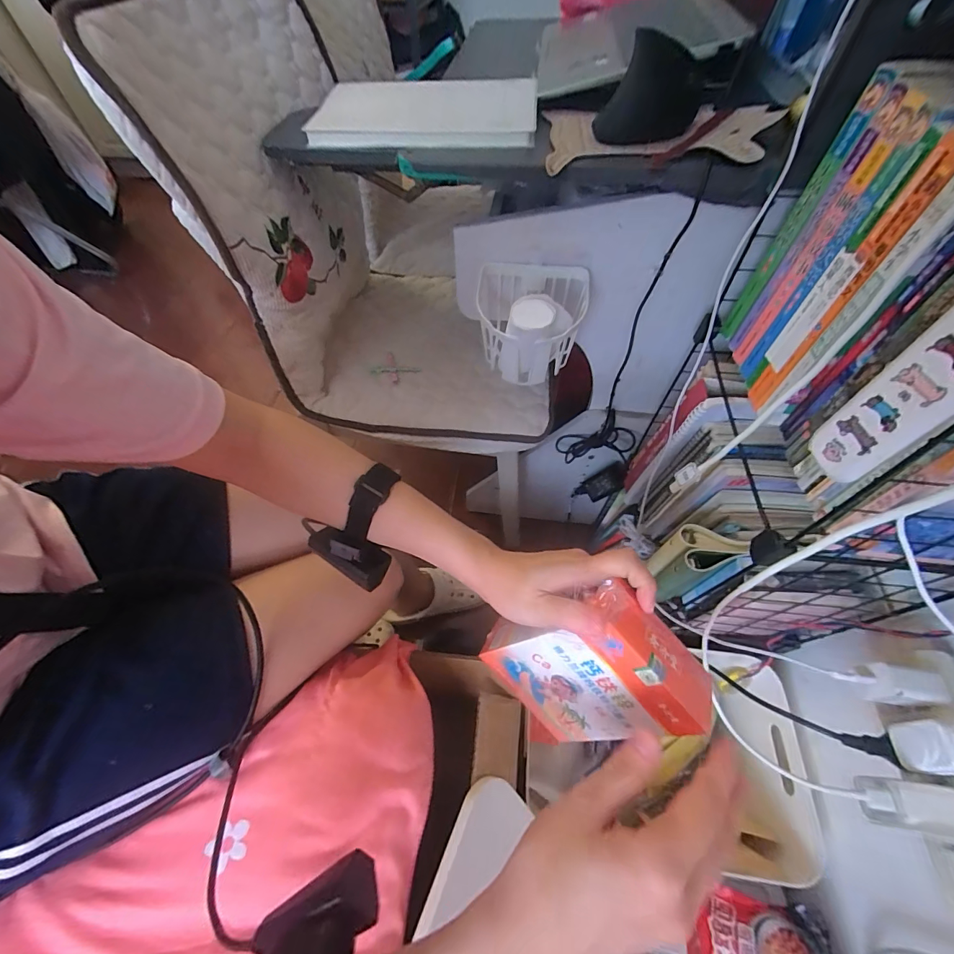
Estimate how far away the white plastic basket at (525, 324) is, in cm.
52.3
